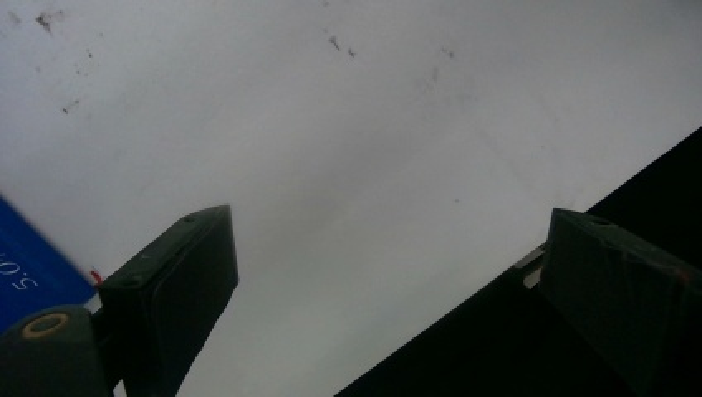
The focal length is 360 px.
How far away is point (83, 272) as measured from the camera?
0.201m

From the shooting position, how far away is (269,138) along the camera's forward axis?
19.4 centimetres

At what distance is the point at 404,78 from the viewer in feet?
0.632

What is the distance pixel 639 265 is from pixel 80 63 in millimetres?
239

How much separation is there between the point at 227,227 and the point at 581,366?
0.252 metres

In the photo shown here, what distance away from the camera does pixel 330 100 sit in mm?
193

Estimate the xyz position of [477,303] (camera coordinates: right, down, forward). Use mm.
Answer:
(77, 64, 219)

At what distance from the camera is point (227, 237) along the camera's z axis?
95 millimetres

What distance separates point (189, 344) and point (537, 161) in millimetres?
198

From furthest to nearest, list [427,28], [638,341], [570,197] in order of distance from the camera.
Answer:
[570,197]
[427,28]
[638,341]

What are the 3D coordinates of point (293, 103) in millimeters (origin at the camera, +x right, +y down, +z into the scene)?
(-31, -51, 192)

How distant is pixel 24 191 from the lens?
0.192 metres

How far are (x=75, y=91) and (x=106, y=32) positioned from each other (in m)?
0.035

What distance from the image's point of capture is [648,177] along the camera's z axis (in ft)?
0.688

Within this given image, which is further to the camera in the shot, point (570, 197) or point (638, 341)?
point (570, 197)

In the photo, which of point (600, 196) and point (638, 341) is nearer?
point (638, 341)

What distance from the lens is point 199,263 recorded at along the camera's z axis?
0.261 ft

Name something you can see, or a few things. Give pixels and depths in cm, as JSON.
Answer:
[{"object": "carton", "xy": [32, 268], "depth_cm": 17.7}]
